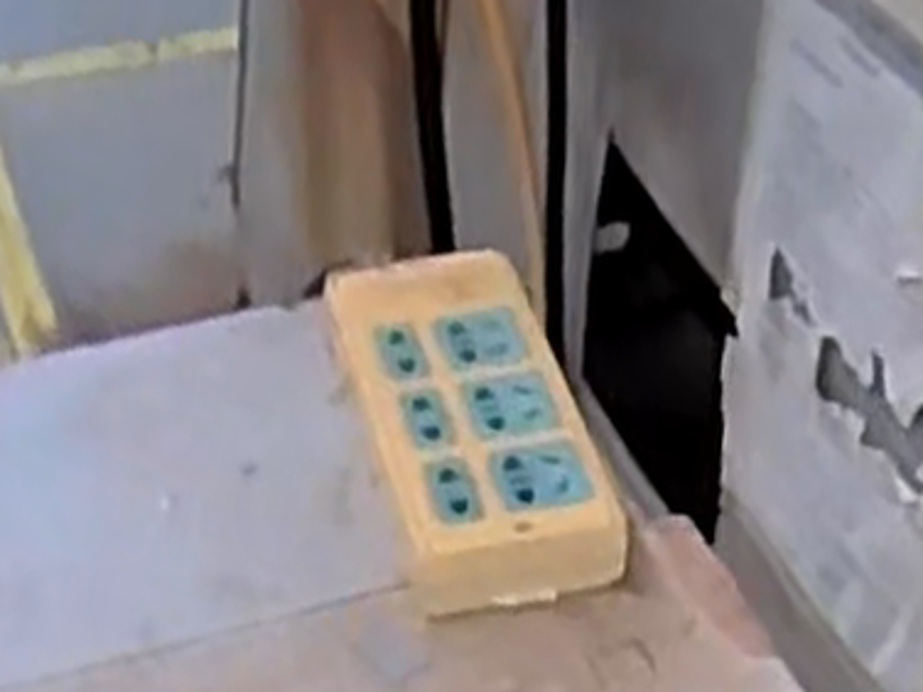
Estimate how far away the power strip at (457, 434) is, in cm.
73.3
